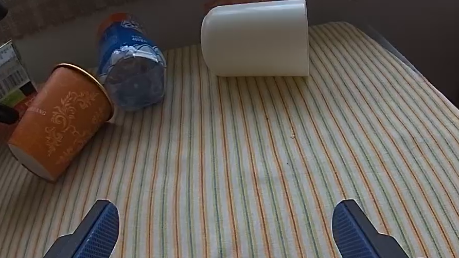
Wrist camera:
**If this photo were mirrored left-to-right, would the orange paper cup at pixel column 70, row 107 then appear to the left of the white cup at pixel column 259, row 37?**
no

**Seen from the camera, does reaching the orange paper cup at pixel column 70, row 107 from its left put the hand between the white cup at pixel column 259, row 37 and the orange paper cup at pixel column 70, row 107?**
no

